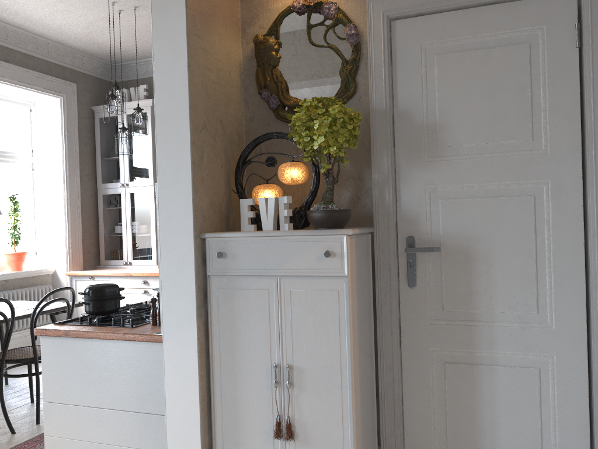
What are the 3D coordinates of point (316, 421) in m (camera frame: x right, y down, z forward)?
(-0.02, 0.77, 2.02)

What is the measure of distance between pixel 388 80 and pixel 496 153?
0.56 m

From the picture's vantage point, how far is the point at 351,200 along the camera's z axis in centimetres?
239

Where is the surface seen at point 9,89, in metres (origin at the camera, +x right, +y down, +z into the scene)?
(-3.16, -1.37, 5.25)

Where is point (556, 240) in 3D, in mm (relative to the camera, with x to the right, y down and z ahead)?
(947, 65, 2085)

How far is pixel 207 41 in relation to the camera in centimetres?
227

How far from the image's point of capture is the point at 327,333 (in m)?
2.00

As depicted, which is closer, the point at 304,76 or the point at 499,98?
the point at 499,98

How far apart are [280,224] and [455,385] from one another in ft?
3.35

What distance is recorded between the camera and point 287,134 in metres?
2.30

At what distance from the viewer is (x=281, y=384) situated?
6.80 ft

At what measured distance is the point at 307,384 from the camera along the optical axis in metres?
2.03

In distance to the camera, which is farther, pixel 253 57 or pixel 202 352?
pixel 253 57

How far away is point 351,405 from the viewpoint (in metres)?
1.97

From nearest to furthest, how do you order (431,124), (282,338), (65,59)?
(282,338) < (431,124) < (65,59)

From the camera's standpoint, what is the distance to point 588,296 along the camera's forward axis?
2084 millimetres

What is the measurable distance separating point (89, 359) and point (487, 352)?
70.6 inches

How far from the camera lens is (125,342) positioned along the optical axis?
233 centimetres

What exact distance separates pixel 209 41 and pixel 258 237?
36.1 inches

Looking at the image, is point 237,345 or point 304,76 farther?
point 304,76

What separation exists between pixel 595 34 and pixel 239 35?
1578mm

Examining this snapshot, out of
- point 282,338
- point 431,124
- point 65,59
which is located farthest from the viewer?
point 65,59

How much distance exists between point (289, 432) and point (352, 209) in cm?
99
